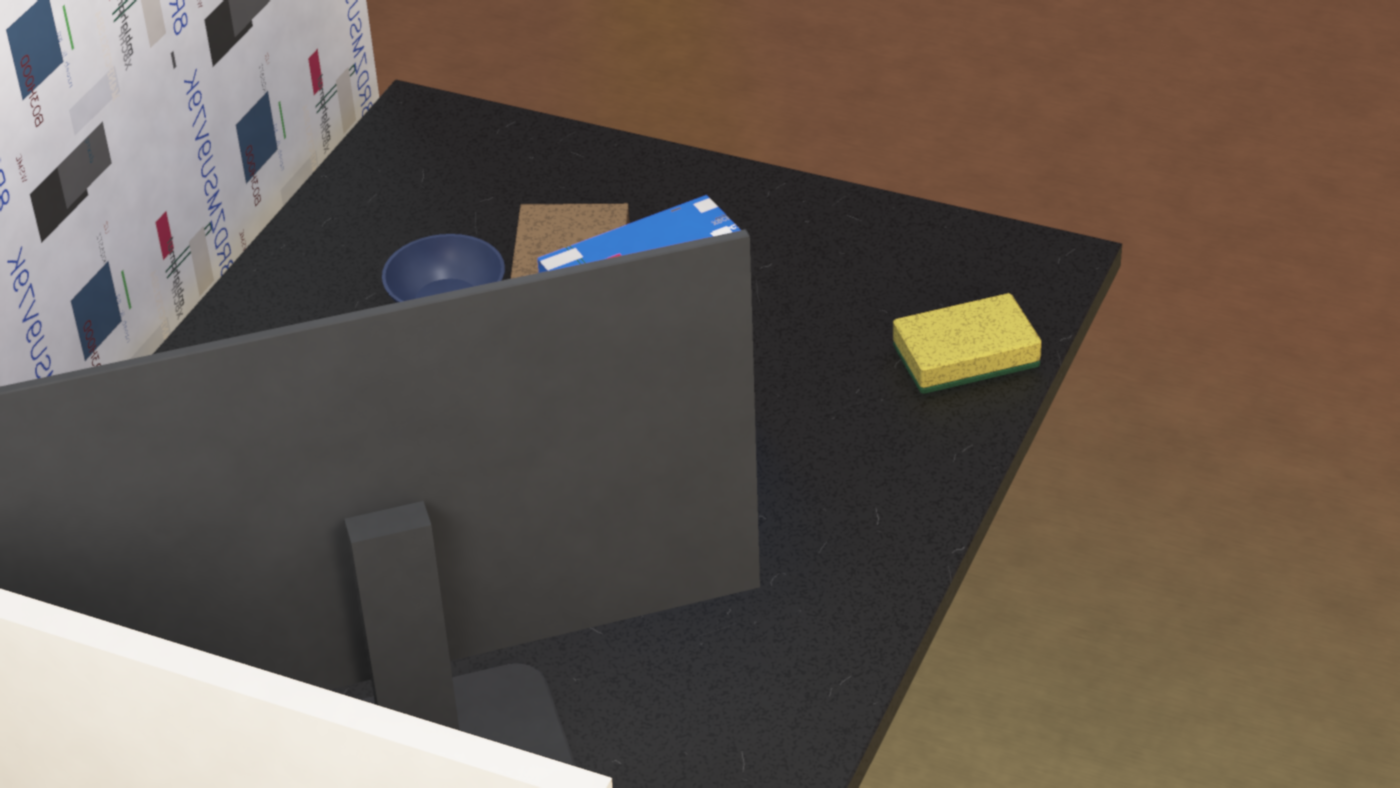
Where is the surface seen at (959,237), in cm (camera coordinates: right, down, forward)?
(23.9, -14.4, 252.4)

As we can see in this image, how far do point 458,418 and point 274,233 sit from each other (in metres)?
0.786

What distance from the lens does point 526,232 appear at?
8.107 feet

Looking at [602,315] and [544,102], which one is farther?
[544,102]

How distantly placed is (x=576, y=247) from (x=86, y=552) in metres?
0.555

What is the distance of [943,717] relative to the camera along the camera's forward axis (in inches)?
115.64

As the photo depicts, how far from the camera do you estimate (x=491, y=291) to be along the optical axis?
177.5cm

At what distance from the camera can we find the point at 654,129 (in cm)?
377.2

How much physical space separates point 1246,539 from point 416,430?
1535mm

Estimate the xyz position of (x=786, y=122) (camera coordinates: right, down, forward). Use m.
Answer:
(0.119, -0.374, 3.773)

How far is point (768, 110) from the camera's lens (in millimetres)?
3796

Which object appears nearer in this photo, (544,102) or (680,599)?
(680,599)

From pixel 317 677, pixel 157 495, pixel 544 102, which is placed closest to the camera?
pixel 157 495

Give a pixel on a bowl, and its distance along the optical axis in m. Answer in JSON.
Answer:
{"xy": [441, 266], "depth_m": 2.500}

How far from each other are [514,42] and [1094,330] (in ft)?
3.345

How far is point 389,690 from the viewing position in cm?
194.1

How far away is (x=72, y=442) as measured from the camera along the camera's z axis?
175.4 cm

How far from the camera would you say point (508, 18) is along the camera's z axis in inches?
157.24
